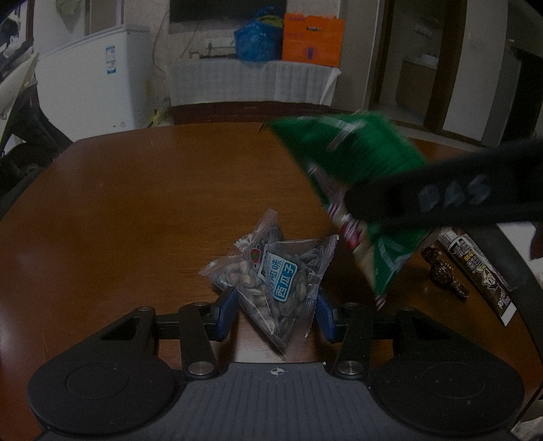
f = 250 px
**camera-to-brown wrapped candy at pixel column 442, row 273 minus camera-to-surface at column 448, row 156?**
-29.1 cm

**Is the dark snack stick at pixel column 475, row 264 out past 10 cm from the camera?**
yes

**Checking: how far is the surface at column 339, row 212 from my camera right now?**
15.2 cm

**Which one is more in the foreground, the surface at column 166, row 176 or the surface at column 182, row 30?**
the surface at column 166, row 176

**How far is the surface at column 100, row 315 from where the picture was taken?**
15.8 cm

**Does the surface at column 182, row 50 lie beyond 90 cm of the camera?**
yes

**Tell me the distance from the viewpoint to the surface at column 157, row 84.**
168.8 cm

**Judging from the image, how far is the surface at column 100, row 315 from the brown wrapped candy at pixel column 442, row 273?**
30.3 cm

